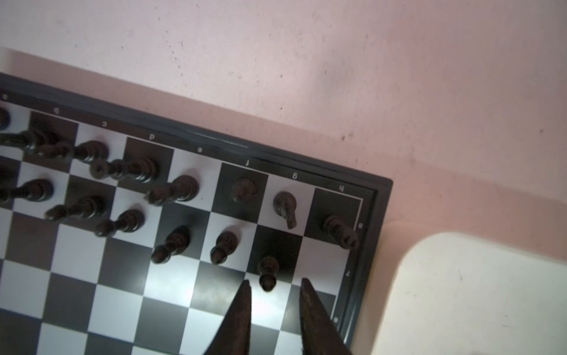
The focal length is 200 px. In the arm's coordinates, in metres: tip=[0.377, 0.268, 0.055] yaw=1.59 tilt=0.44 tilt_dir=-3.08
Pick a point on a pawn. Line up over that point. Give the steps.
Pawn: at (268, 268)
Going straight down, the gripper lands at: (271, 288)
Offset right in the picture ~ -0.002 m
Offset up in the picture ~ 0.003 m
Picture right, in the arm's axes = (cos(yaw), sin(yaw)) = (cos(1.59), sin(1.59)) = (-0.019, 1.000)
Picture up, in the arm's axes = (-sin(yaw), cos(yaw)) = (-1.000, -0.019)
Move = offset right * picture right + offset up * picture up = -0.002 * (-0.019, 1.000) + 0.003 * (-1.000, -0.019) = (-0.003, -0.002) m
New position = tip + move = (0.377, 0.268) + (-0.003, -0.002) = (0.374, 0.266) m
Distance to move = sqrt((-0.003)**2 + (-0.002)**2) = 0.004 m
Lined up before moving (within 0.02 m)? 0.004 < 0.02, so yes
